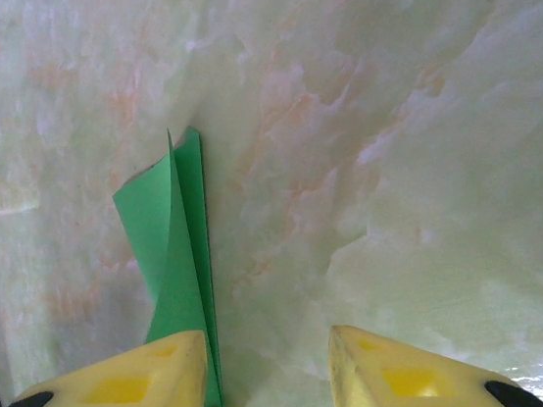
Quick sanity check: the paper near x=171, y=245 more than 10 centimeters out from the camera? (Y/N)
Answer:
Y.
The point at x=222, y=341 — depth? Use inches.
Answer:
8.2 inches, roughly.
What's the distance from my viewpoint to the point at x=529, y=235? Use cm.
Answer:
The depth is 12.0 centimeters.
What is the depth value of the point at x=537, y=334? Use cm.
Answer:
About 12.2 centimeters from the camera.
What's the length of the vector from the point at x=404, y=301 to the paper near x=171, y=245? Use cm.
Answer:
My estimate is 11.5 centimeters.
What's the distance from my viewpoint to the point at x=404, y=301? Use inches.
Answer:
5.8 inches, roughly.
